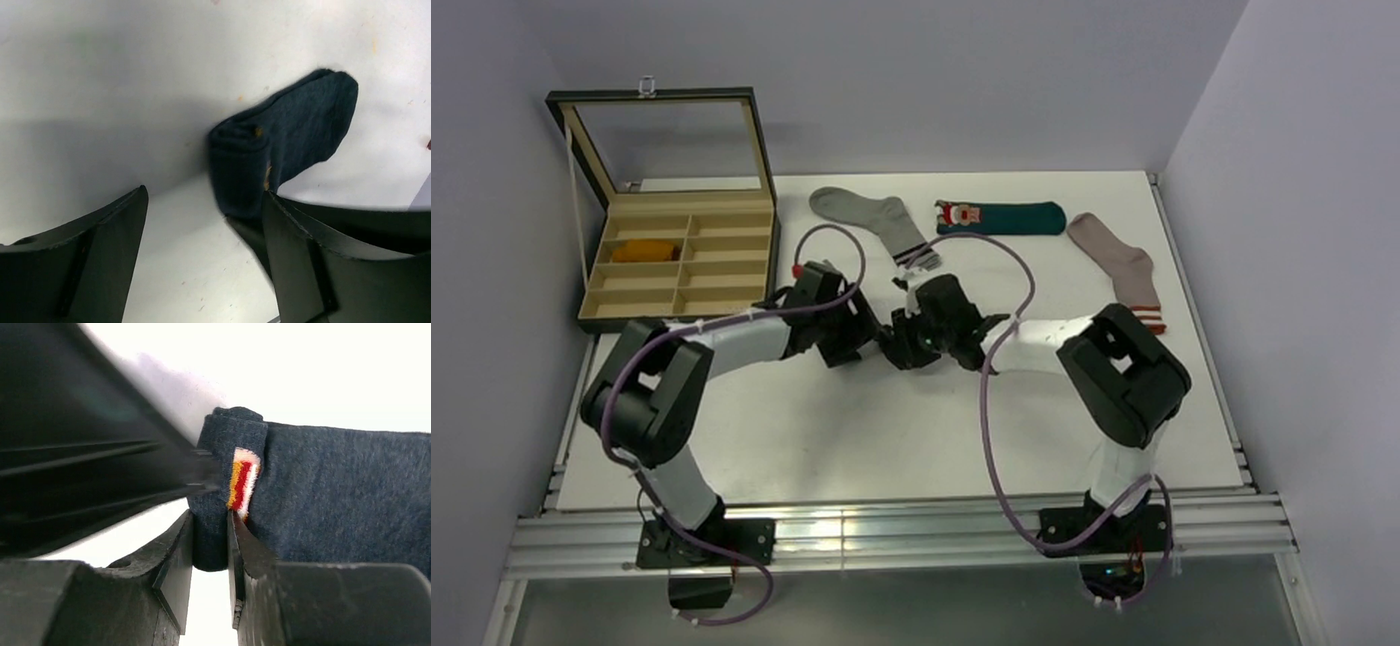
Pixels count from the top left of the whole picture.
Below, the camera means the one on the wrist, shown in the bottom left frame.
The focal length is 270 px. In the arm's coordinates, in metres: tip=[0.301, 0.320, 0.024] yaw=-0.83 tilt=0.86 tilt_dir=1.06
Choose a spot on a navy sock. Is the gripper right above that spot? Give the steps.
Navy sock: pixel (336, 491)
Going straight down, the gripper lands at: (211, 515)
Offset right in the picture ≈ 0.065 m
Offset up in the picture ≈ 0.016 m
Picture right, in the arm's axes = (cos(yaw), sin(yaw)) = (cos(-0.83), sin(-0.83)) = (0.675, -0.738)
Picture up, in the arm's axes = (-sin(yaw), cos(yaw)) = (0.738, 0.675)
Move = offset right × picture right + offset up × picture up = 0.065 × (0.675, -0.738) + 0.016 × (0.738, 0.675) = (0.056, -0.037) m
New position = tip + move = (0.301, 0.320) + (0.056, -0.037) = (0.357, 0.283) m
Length of the move = √(0.056² + (-0.037)²) = 0.067 m
Lined up (within 0.02 m)? 0.067 ≥ 0.02, so no
